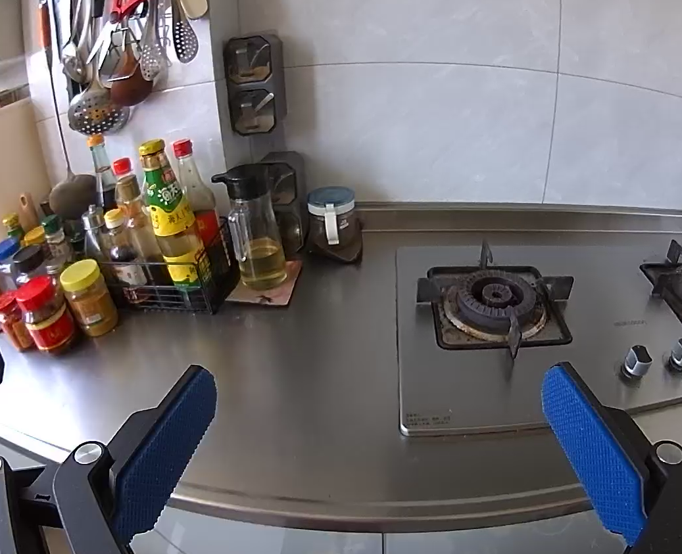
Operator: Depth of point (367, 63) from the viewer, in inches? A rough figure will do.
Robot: Looks like 25 in.
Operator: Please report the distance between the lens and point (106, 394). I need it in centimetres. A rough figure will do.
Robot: It's roughly 47 cm from the lens.
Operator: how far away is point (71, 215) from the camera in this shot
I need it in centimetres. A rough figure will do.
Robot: Depth: 63 cm.
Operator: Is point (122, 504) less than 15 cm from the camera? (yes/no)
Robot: yes
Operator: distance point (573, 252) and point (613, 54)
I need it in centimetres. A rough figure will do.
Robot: Estimated: 40 cm.
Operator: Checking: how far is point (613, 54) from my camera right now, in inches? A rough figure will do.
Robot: Point (613, 54) sits about 22 in away.
